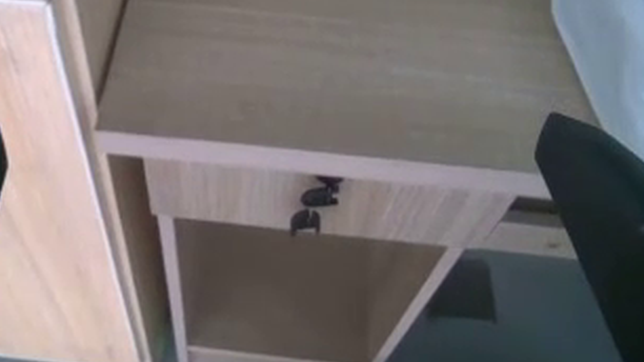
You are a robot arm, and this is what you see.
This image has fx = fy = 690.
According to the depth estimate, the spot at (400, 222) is 613 mm from the camera.
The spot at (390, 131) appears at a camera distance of 520 mm.
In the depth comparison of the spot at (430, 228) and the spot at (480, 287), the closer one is the spot at (430, 228).
